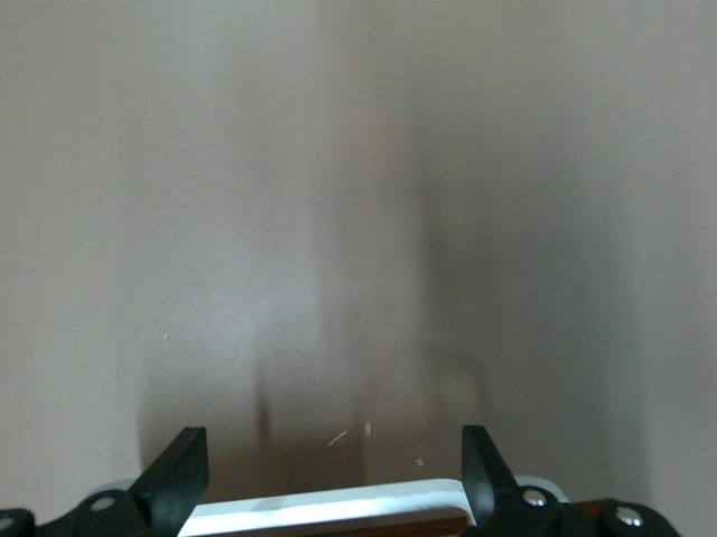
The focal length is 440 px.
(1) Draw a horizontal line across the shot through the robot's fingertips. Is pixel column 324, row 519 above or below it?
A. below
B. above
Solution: A
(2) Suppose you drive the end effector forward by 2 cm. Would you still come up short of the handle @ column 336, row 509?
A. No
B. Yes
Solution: B
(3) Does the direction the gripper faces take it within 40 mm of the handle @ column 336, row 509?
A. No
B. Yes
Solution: A
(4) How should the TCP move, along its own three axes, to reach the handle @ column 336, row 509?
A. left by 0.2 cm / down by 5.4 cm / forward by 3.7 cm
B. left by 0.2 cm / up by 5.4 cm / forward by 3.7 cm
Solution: A
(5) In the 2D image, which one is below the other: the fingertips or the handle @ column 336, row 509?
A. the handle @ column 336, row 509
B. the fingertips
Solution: A
